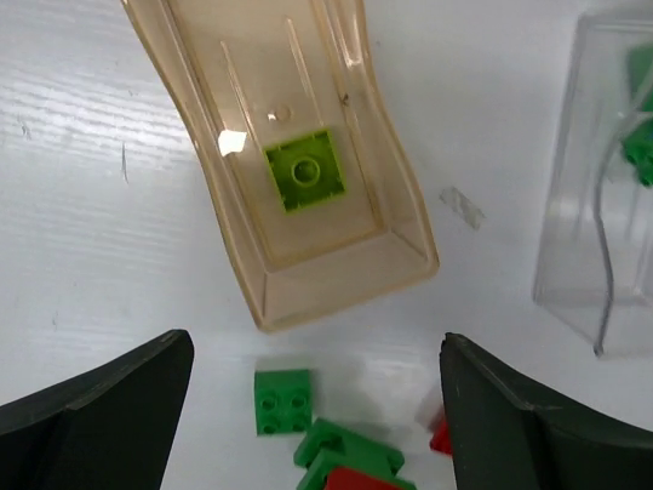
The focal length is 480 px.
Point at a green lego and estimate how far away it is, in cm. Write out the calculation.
Pixel: (304, 164)
Edge pixels: (296, 139), (317, 203)
Size in pixels = √((317 − 296)² + (203 − 139)²) = 67 px
Physical size ≈ 3.1 cm
Depth = focal length × physical size / size in pixels = 480 × 3.1 / 67 = 22.2 cm
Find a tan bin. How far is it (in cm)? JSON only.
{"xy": [269, 79], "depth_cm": 22.6}
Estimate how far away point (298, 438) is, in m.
0.294
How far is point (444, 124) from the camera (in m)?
0.243
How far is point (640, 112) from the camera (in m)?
0.251
